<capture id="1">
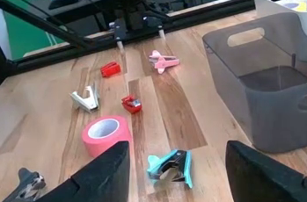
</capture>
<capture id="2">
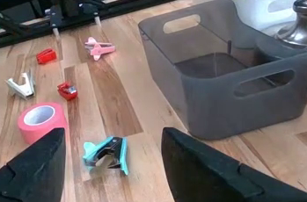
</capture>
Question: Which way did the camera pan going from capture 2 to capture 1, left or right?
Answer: left

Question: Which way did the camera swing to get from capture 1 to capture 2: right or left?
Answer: right

